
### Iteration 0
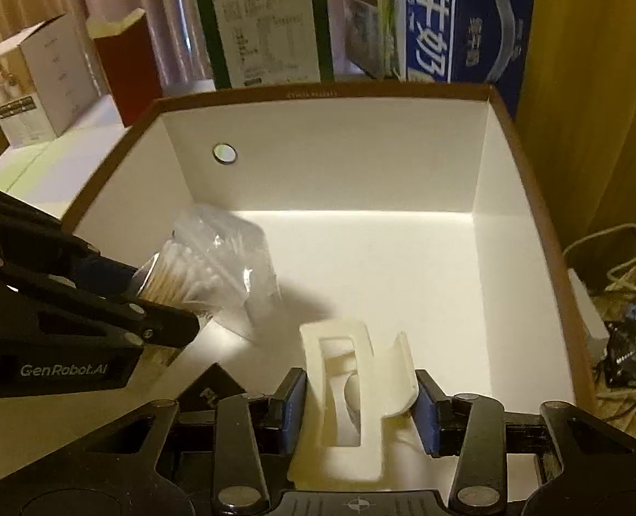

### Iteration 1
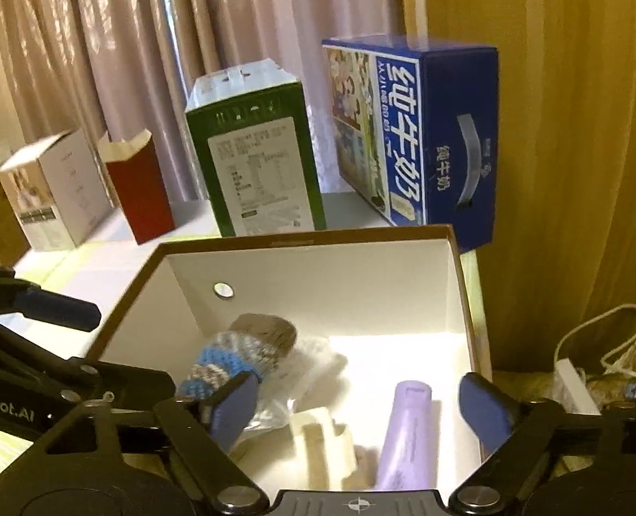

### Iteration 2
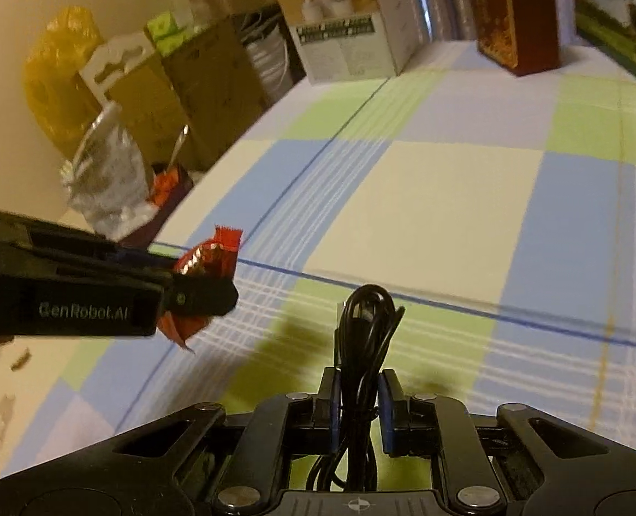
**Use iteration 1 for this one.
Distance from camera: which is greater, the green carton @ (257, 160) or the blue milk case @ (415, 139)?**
the green carton

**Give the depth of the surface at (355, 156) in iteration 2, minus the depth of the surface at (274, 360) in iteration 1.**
0.113 m

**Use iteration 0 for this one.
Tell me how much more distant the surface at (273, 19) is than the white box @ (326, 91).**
0.088 m

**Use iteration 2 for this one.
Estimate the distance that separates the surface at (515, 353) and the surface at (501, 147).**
0.199 m

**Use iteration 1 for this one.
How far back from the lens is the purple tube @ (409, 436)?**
0.252 m

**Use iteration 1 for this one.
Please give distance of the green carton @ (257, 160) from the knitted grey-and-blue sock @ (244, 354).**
0.231 m

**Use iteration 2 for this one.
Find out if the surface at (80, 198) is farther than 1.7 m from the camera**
no

